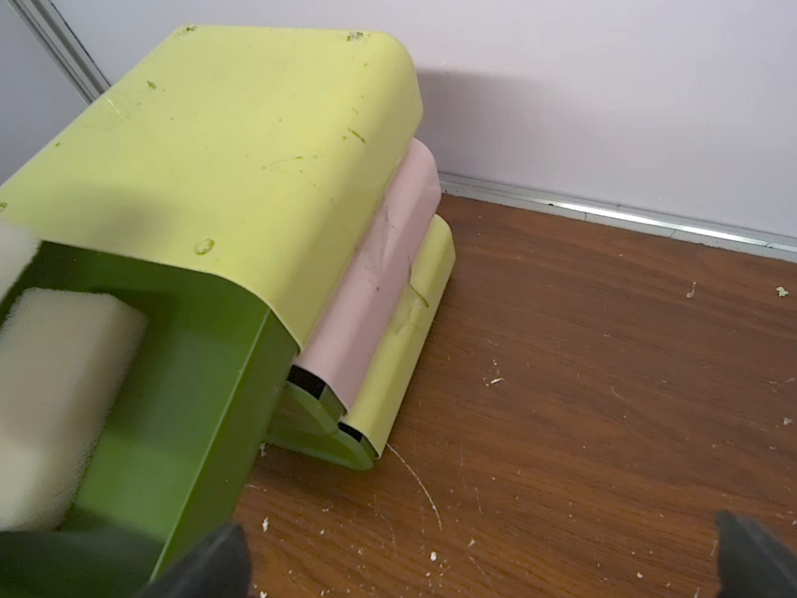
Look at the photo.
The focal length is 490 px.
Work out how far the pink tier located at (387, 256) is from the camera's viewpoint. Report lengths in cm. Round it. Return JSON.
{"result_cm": 35}
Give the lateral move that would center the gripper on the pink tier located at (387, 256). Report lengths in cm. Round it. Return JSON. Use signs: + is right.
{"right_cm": -6}
